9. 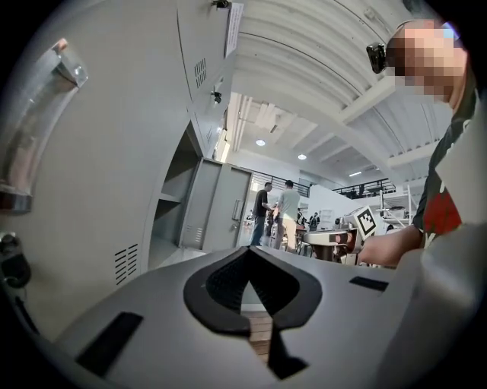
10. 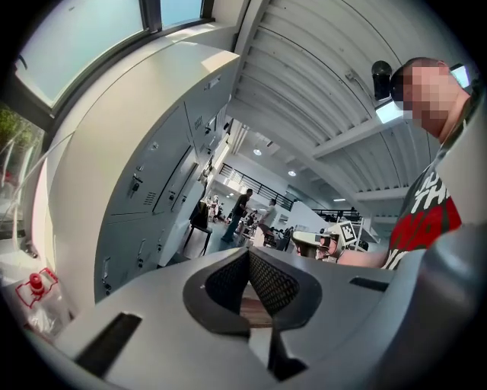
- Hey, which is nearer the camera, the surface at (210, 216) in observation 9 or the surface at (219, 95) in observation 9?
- the surface at (219, 95) in observation 9
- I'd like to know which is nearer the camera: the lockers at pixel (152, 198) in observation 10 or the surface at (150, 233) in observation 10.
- the lockers at pixel (152, 198) in observation 10
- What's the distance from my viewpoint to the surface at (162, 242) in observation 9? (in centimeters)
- ~41.7 cm
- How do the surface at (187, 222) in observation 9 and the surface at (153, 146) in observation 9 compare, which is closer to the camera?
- the surface at (153, 146) in observation 9
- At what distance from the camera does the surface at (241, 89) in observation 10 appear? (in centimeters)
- ~153.9 cm
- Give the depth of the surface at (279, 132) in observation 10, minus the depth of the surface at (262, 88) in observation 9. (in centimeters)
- 70.4 cm
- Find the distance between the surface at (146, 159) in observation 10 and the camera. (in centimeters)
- ~31.2 cm
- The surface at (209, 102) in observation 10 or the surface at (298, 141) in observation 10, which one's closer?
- the surface at (209, 102) in observation 10
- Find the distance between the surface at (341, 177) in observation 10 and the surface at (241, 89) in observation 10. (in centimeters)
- ~266.3 cm
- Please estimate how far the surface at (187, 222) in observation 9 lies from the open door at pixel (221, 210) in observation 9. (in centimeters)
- ~16.2 cm
